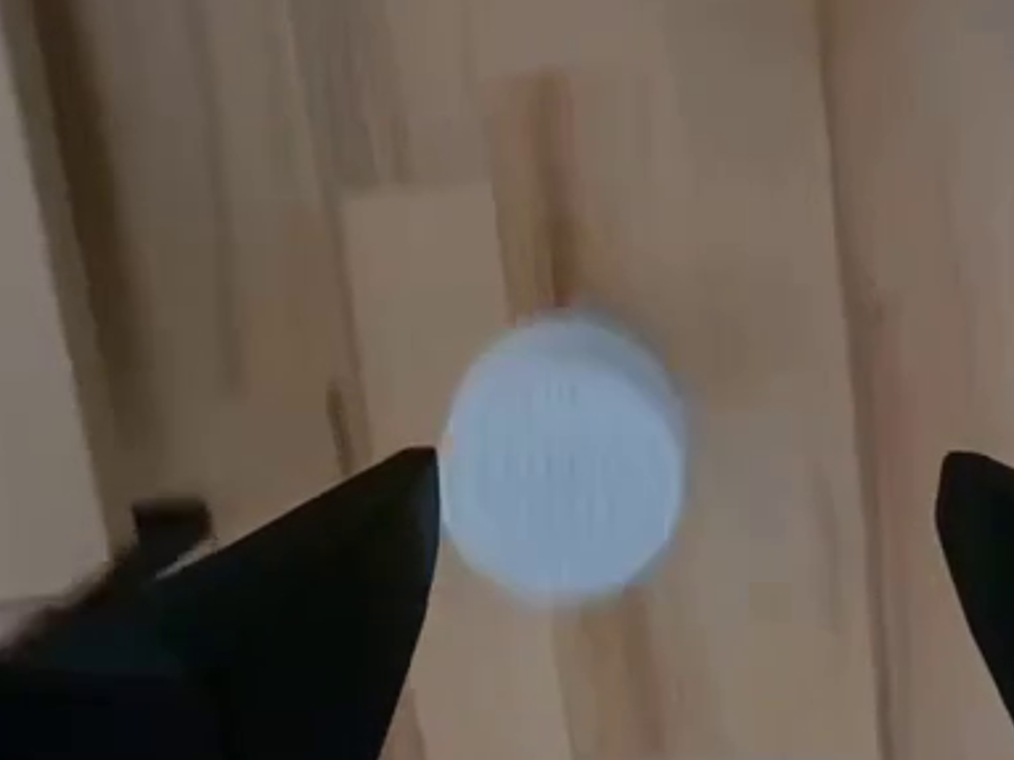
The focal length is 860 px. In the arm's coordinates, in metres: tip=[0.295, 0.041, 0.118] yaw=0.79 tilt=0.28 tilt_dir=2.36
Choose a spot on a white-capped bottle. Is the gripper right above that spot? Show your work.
White-capped bottle: pixel (562, 451)
Spot straight below the gripper: (688, 444)
Gap right in the image: about -0.022 m
Gap up in the image: about -0.001 m
Image right, in the arm's axes = (cos(yaw), sin(yaw)) = (cos(0.79), sin(0.79)) = (0.704, 0.710)
Image up, in the arm's axes = (-sin(yaw), cos(yaw)) = (-0.710, 0.704)
Move = gap right * image right + gap up * image up = -0.022 * (0.704, 0.710) + (-0.001) * (-0.710, 0.704) = (-0.015, -0.016) m
Target = tip + move = (0.295, 0.041) + (-0.015, -0.016) = (0.280, 0.025) m
Length of the move = sqrt((-0.015)^2 + (-0.016)^2) = 0.022 m
Lined up (within 0.02 m)? 0.022 >= 0.02, so no
